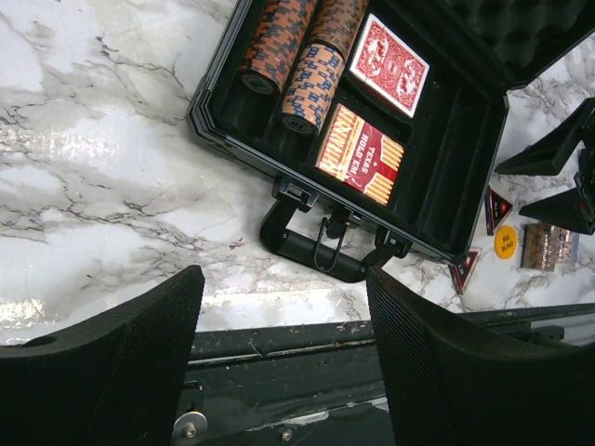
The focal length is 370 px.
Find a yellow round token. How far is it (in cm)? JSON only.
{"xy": [505, 241], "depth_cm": 52.0}
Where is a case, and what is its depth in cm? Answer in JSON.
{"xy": [484, 48], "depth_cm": 38.2}
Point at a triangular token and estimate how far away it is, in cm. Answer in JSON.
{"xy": [498, 208], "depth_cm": 50.1}
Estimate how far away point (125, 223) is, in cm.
27.6
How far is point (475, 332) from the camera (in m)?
0.081
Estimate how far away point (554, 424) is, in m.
0.045
